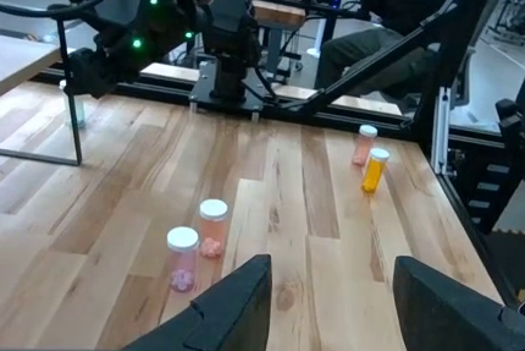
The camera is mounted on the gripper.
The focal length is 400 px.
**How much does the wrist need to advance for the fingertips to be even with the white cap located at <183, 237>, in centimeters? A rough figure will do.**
22

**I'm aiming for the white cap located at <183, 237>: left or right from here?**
left

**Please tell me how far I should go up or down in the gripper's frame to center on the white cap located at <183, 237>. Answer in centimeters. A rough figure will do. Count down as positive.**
9

